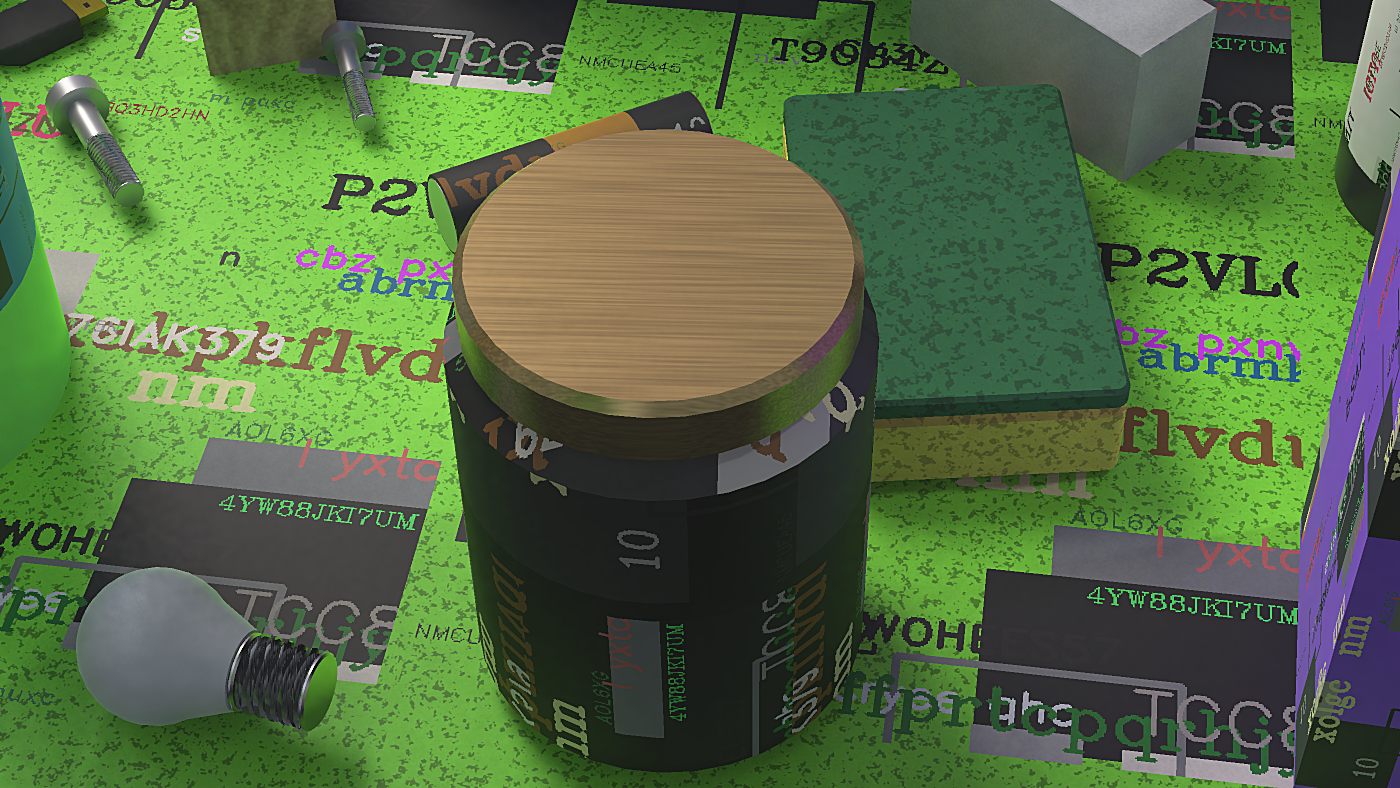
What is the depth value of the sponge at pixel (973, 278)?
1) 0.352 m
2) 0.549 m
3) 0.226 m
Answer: 2) 0.549 m
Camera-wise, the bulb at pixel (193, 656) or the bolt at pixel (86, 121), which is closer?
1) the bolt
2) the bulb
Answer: 2) the bulb
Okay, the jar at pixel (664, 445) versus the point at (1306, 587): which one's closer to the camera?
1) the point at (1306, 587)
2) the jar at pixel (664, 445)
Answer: 2) the jar at pixel (664, 445)
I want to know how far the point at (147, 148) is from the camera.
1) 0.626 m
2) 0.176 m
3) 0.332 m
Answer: 1) 0.626 m
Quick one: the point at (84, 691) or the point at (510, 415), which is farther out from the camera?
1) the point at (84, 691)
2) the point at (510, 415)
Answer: 1) the point at (84, 691)
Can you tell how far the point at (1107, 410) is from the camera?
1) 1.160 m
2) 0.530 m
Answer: 2) 0.530 m
